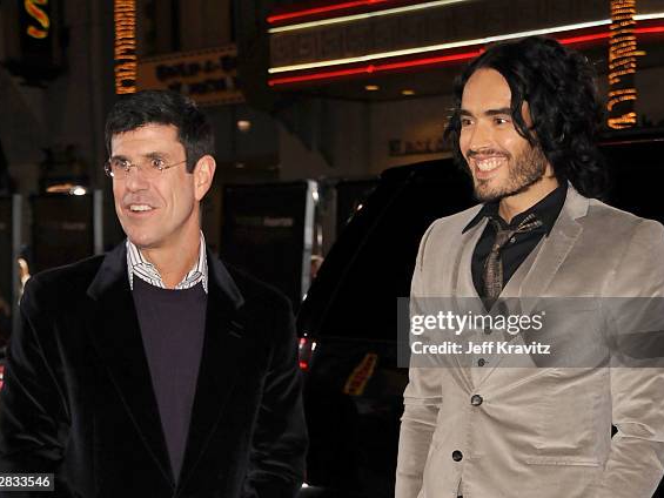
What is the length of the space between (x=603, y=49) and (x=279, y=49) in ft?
18.6

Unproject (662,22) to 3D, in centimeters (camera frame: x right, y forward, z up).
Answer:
(414, 1407, 284)

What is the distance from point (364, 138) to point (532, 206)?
18292mm

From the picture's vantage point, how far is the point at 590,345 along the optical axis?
257 cm

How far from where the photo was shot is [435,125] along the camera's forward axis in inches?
779

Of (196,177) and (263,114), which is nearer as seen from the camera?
(196,177)

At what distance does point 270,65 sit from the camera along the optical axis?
1916 cm

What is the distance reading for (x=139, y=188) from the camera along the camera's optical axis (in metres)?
2.49

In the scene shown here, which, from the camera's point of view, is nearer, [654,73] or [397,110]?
[654,73]

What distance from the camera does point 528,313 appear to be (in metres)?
2.62

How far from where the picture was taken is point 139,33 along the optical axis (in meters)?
25.0

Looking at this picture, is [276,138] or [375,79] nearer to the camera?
[375,79]

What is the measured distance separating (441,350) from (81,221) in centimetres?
908

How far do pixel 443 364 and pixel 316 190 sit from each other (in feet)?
20.6

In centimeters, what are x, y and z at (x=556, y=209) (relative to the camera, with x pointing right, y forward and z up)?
(54, 271, 9)

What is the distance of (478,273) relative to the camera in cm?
279

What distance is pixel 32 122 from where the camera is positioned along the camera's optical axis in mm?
26551

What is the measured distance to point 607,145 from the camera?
340 centimetres

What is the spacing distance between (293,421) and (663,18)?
12.6 metres

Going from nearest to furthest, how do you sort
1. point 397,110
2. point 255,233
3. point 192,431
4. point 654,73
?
point 192,431 < point 255,233 < point 654,73 < point 397,110

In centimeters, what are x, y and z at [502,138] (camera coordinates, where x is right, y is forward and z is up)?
(40, 264, 26)

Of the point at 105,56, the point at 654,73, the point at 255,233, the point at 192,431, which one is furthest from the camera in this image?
the point at 105,56

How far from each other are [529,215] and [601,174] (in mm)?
232
